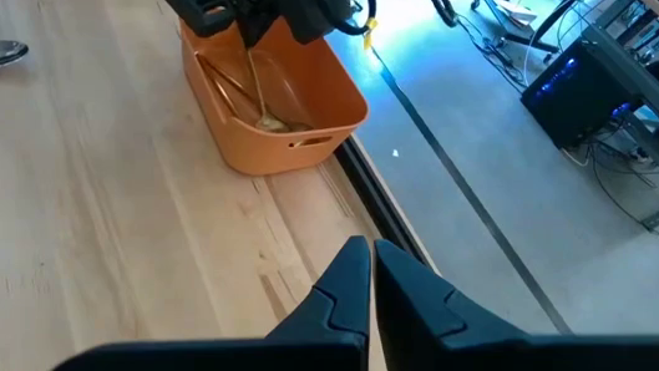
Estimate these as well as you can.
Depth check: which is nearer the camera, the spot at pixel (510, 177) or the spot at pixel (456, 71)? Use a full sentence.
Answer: Of the two, the spot at pixel (510, 177) and the spot at pixel (456, 71), the one nearest the camera is the spot at pixel (510, 177).
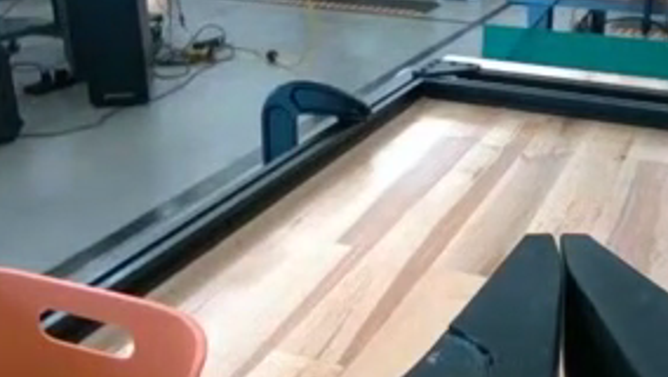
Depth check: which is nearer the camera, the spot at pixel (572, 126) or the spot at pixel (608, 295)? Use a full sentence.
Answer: Of the two, the spot at pixel (572, 126) and the spot at pixel (608, 295), the one nearest the camera is the spot at pixel (608, 295).
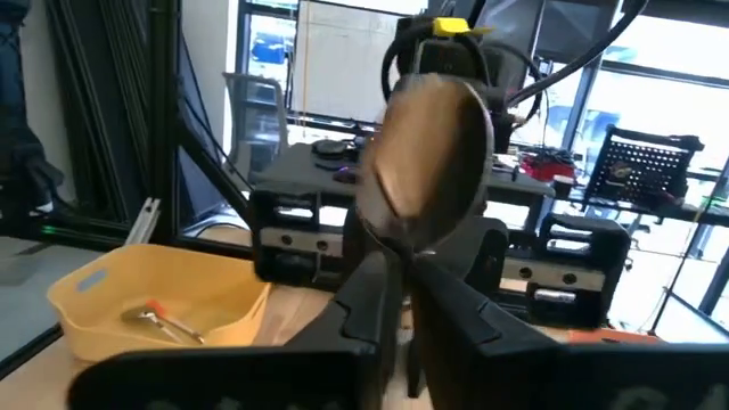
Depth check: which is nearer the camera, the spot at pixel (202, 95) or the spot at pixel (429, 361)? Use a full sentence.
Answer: Of the two, the spot at pixel (202, 95) and the spot at pixel (429, 361), the one nearest the camera is the spot at pixel (429, 361).
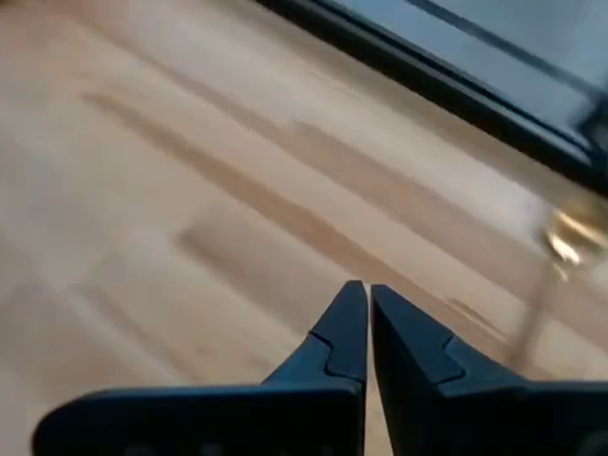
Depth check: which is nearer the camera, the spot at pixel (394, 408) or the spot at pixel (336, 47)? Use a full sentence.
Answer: Of the two, the spot at pixel (394, 408) and the spot at pixel (336, 47), the one nearest the camera is the spot at pixel (394, 408).
